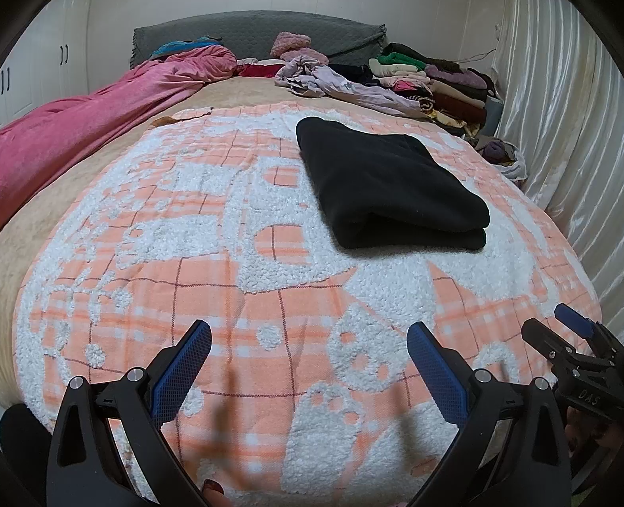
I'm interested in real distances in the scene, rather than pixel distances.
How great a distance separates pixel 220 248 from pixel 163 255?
5.2cm

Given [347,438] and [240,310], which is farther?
[240,310]

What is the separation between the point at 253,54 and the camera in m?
1.375

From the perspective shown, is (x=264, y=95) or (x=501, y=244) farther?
(x=264, y=95)

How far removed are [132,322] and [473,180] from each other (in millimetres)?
583

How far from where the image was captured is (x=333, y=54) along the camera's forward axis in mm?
1476

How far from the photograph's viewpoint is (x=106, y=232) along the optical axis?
0.624 feet

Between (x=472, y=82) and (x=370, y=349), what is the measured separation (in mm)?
2153

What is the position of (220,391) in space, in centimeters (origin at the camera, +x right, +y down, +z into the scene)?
(-5.5, 8.3, 12.3)

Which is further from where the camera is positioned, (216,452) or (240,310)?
(240,310)

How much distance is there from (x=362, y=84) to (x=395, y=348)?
1825 mm

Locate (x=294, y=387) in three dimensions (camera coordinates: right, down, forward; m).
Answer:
(-0.010, 0.082, 0.132)

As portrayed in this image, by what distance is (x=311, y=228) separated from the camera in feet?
0.758

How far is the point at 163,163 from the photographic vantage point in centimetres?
29.5

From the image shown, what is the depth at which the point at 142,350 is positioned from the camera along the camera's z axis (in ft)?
0.408

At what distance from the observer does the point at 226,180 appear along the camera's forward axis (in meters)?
0.275

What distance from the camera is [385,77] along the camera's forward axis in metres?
1.402

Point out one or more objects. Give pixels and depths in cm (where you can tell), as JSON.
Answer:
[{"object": "orange-and-white plaid blanket", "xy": [232, 242], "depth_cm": 20.3}, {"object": "pink quilt", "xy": [86, 127]}, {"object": "black garment", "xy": [391, 190], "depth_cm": 20.3}, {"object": "grey headboard", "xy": [248, 35]}, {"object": "white curtain", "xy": [569, 134]}]
